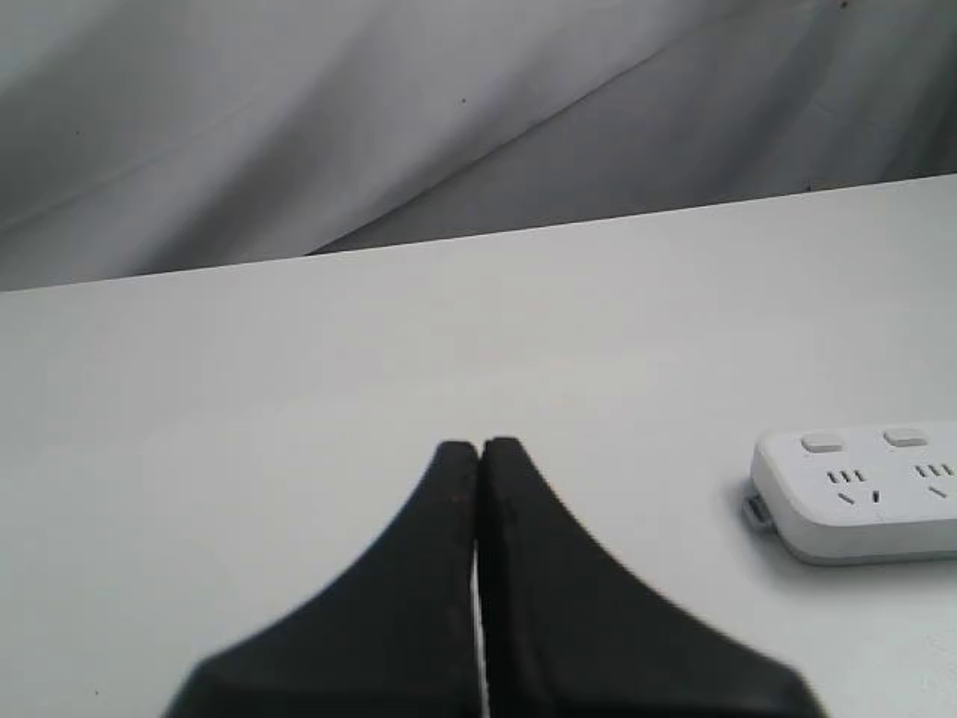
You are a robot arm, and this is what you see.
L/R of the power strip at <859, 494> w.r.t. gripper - right
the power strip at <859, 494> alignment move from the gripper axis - right: 0.171 m / down: 0.117 m
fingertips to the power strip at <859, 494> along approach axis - 0.187 m
